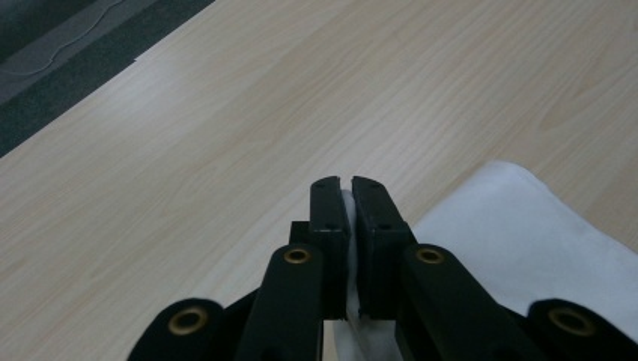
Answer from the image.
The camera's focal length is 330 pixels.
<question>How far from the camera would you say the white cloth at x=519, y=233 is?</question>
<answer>Roughly 24.9 centimetres.</answer>
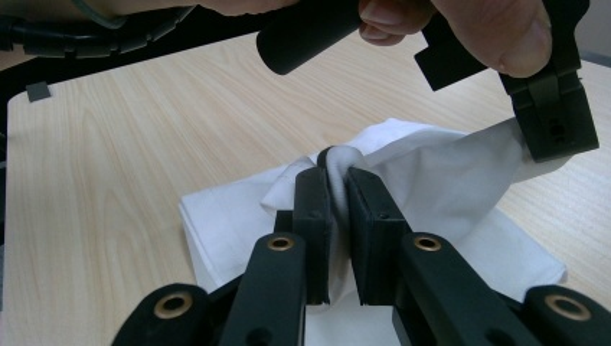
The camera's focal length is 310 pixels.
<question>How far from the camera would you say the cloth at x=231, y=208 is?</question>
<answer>Roughly 20.7 centimetres.</answer>
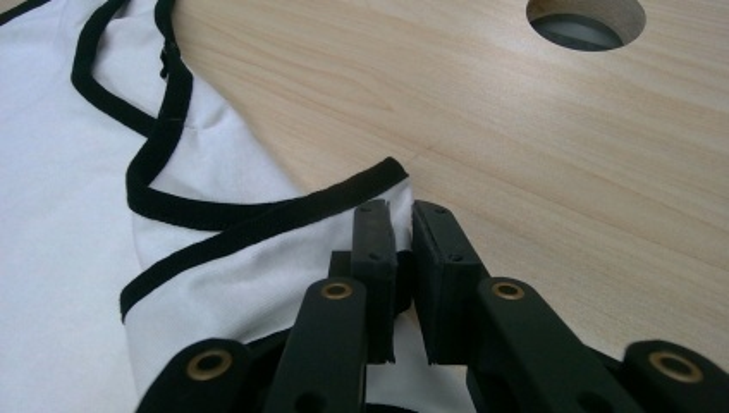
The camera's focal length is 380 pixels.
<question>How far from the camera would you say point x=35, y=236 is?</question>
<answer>Roughly 14.0 centimetres.</answer>
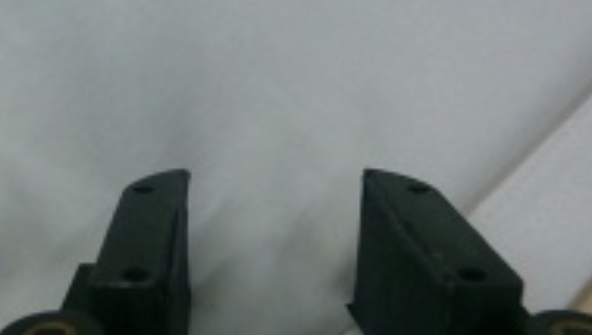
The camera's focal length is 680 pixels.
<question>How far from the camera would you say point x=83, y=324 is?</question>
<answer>Roughly 6.9 centimetres.</answer>
